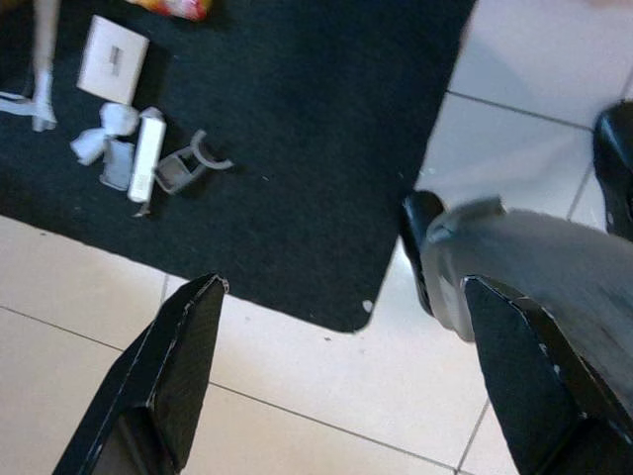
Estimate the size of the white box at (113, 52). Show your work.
True size ≈ 10.0 cm
Endpoints: (101, 96), (121, 26)
Size in the image = √((121 - 101)² + (96 - 26)²) = 73 px
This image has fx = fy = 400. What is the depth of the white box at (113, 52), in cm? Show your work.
Depth = focal length · true size / size in the image = 400 · 10.0 / 73 = 54.8 cm
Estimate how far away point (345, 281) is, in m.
0.652
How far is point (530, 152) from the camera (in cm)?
57.3
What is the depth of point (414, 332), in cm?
65.9
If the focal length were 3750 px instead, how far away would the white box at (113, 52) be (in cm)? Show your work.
Depth = focal length · true size / size in the image = 3750 · 10.0 / 73 = 513.7 cm
